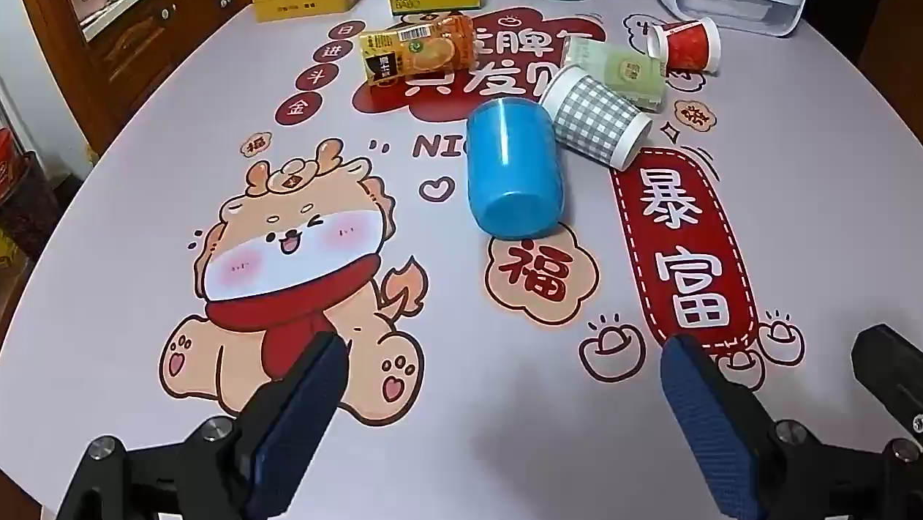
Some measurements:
Tell me how long the grey checked paper cup at (597, 123) is, end to end. (in centimetres) Leave out the unit. Answer: 9.2
Do you know how wide the blue cup at (515, 179) is? (in centimetres) Leave out the unit. Answer: 6.6
Quick check: width of the grey checked paper cup at (597, 123)? (in centimetres) Leave out the unit. Answer: 6.1
